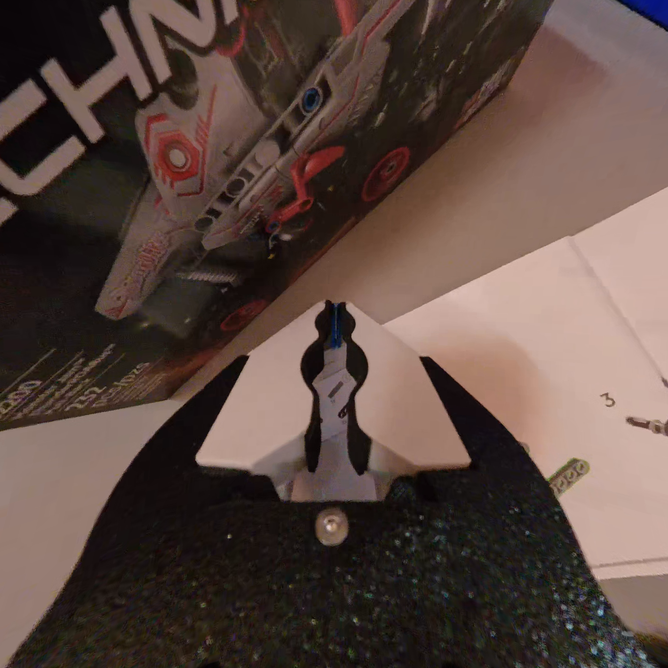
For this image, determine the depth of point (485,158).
15.7cm

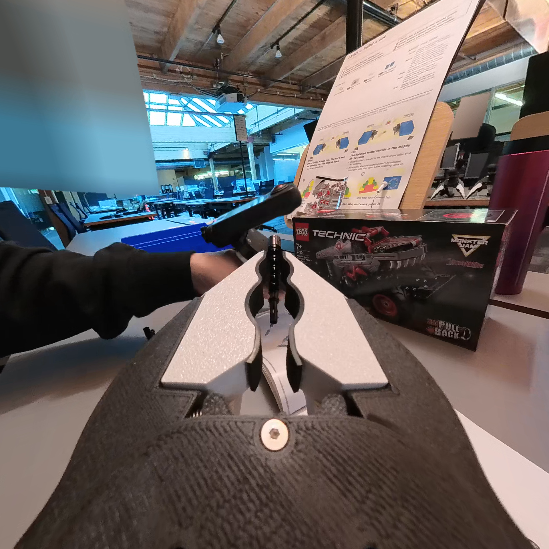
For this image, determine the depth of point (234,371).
6.7cm

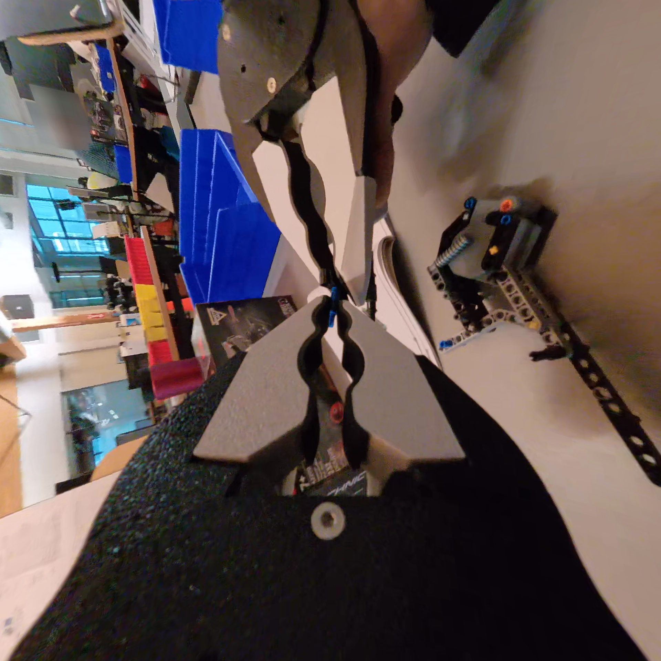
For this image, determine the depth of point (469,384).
22.3cm

